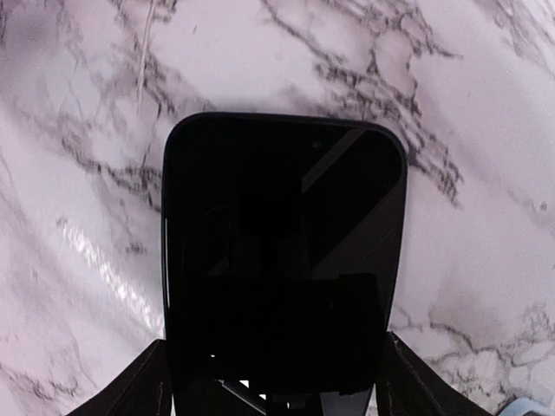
what depth is the black phone at [282, 226] at
Round it. Reply in plain English.
That's 0.09 m.
Given 0.12 m, is the point at [91, 185] nearer the camera than that? (Y/N)
Y
dist the point at [158, 257] to the black phone at [282, 226]? Round it. Reply in plain English.
Best guess: 0.04 m.
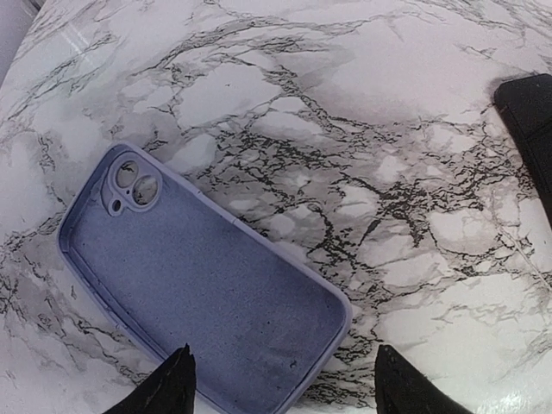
what depth is the phone case at [203, 285] at
Round it. Reply in plain English.
That's 0.13 m.
Given 0.06 m, is the point at [74, 361] nearer the camera than that? (Y/N)
N
dist the phone case at [203, 285] to the point at [130, 195]? Round it. Reply in plain English.
Best guess: 0.06 m.
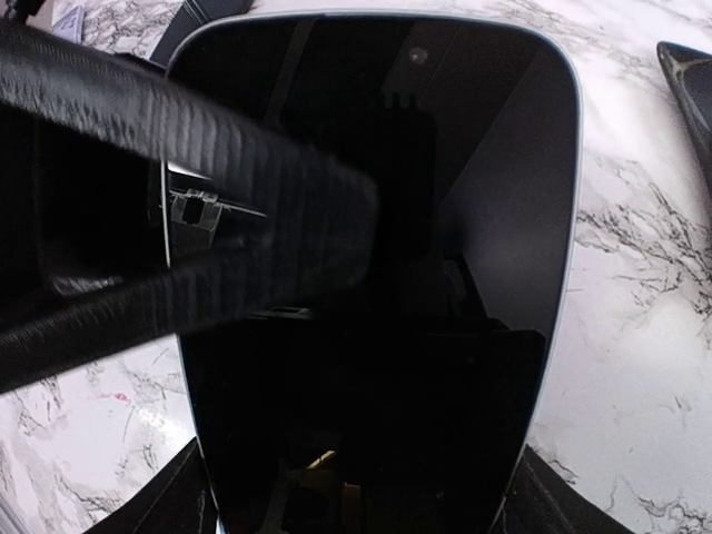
what depth is the phone at [445, 223] at
Round it. Reply in plain English.
That's 0.07 m.
Given 0.027 m, is the point at [506, 292] nearer the camera than that? (Y/N)
N
dist the point at [421, 500] to the phone at [445, 223]? Round it. Reply in plain English.
Best guess: 0.06 m.
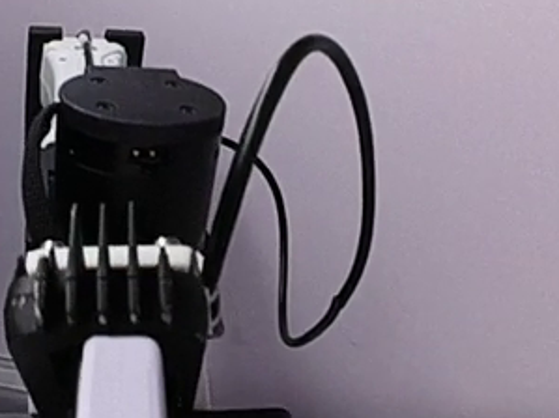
what depth is the point at [423, 181] at
Round it. Reply in plain English.
That's 0.73 m.
Given 1 m, is the point at [453, 88] nearer the camera than that? (Y/N)
Y
dist the point at [288, 398] to the point at [449, 336]? Round it. Reply in plain English.
Best guess: 0.22 m.
